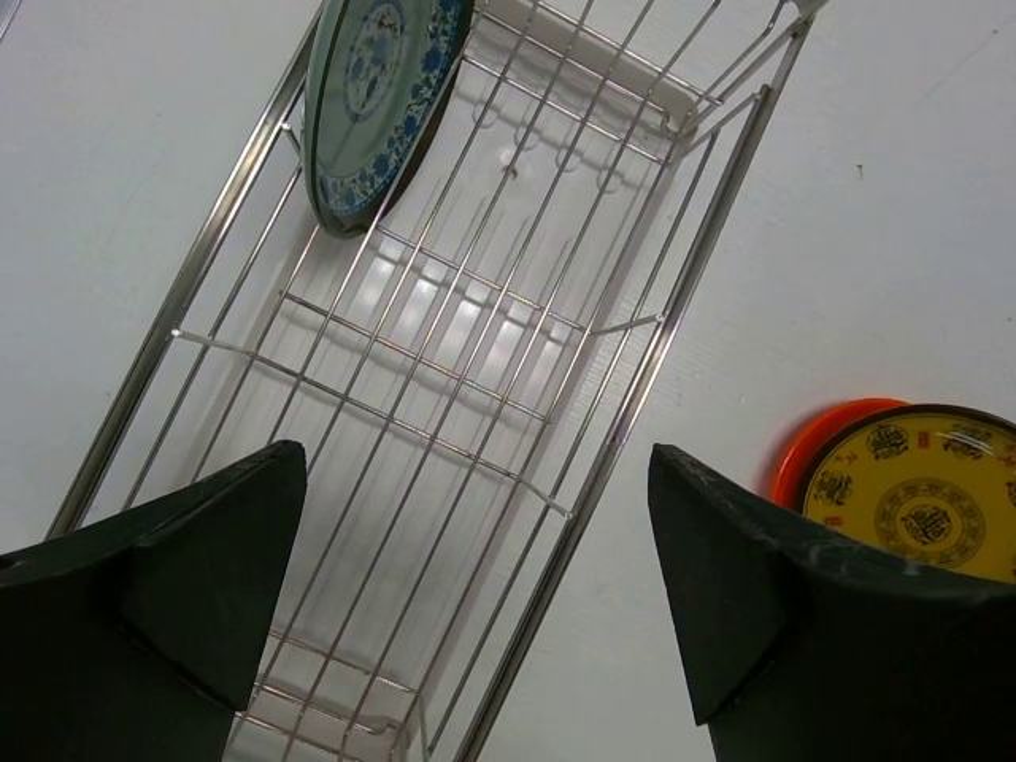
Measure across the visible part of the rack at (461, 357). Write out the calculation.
True size ≈ 17.8 cm
Edge pixels: (202, 229), (630, 429)
Size in pixels = √((630 − 202)² + (429 − 229)²) = 472 px
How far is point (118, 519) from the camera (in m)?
0.10
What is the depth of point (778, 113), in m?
0.41
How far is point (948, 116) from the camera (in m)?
0.42
